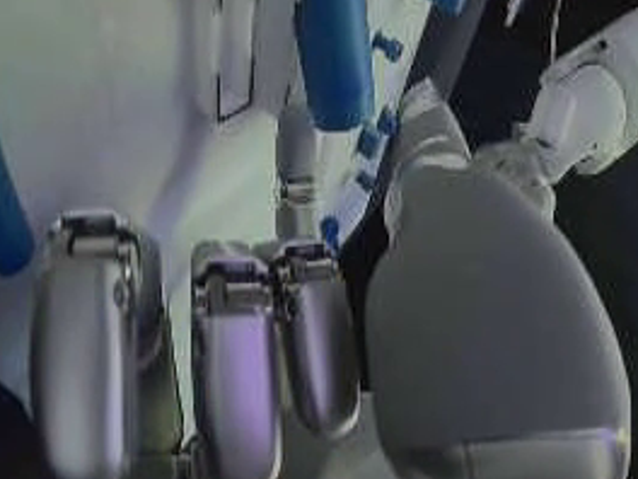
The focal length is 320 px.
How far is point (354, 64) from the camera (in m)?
0.132
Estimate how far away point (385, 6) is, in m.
0.215
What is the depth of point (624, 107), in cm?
28.1
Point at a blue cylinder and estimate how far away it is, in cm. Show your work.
Position in the image: (334, 37)
Opposite edges: (298, 40), (371, 36)
Apparent size = √((371 - 298)² + (40 - 36)²) = 73 px
Physical size ≈ 3.1 cm
Depth = focal length · physical size / apparent size = 320 · 3.1 / 73 = 13.6 cm
